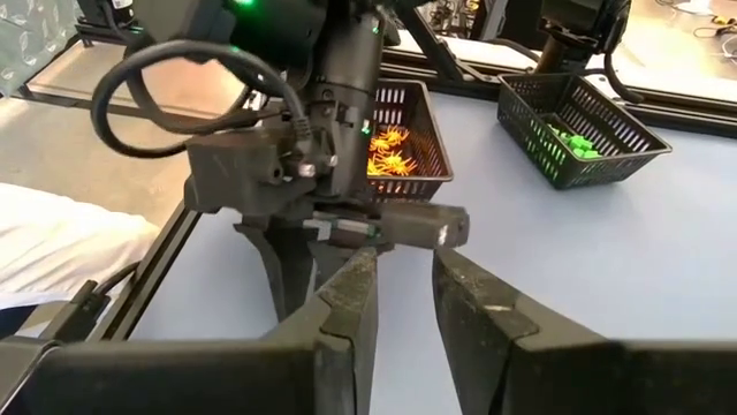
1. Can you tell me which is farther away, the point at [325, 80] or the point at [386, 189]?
point at [386, 189]
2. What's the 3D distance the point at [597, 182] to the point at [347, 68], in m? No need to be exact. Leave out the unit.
0.31
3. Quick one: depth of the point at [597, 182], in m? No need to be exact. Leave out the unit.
0.38
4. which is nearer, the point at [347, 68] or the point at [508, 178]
point at [347, 68]
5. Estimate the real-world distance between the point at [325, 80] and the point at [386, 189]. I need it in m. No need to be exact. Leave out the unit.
0.12
